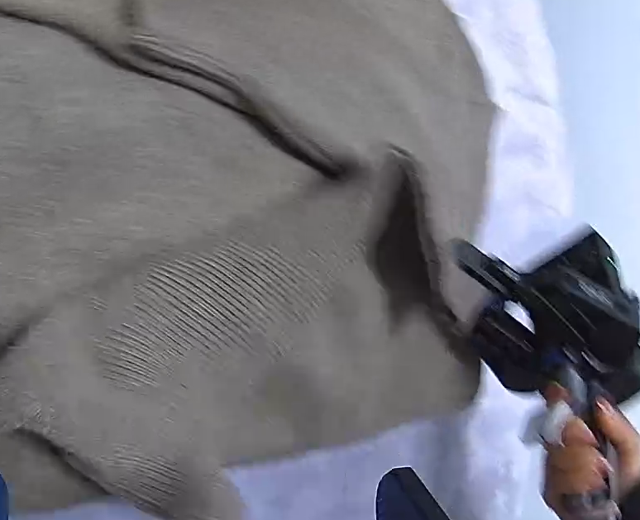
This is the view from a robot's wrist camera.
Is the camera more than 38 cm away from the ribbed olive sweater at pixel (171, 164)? no
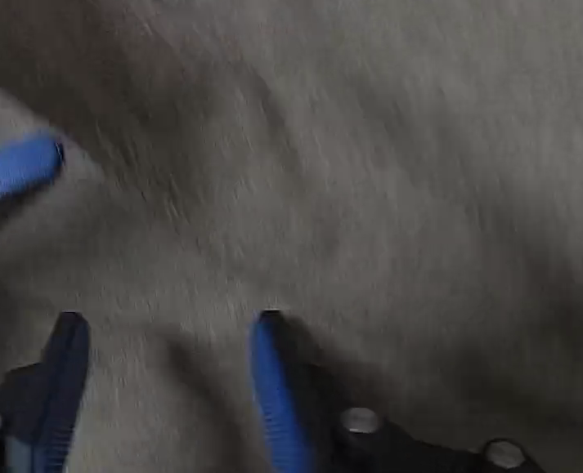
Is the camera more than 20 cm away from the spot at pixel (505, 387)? no
